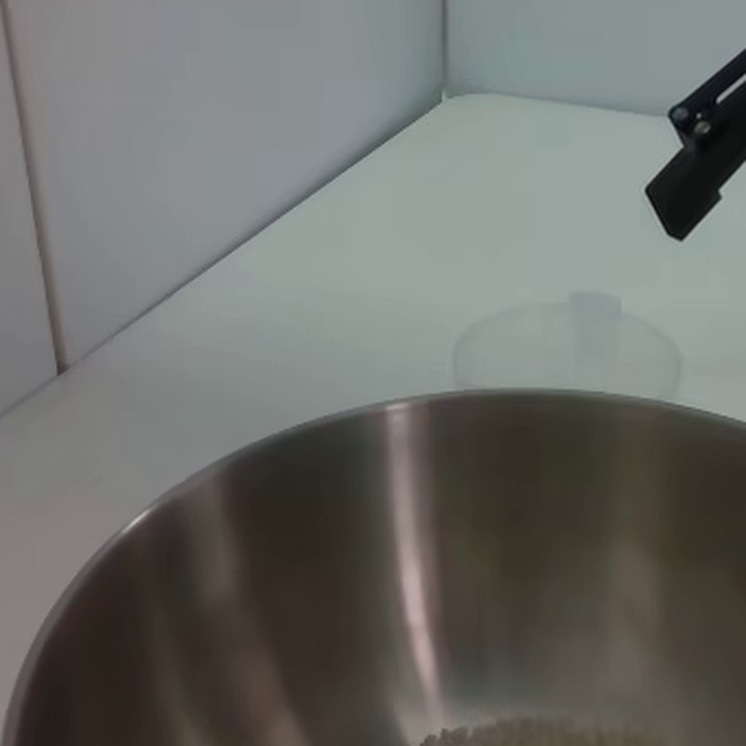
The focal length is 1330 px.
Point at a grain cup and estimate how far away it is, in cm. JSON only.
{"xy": [567, 353], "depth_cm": 56.3}
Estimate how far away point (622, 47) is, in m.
0.815
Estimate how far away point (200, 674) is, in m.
0.343
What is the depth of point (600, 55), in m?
0.825
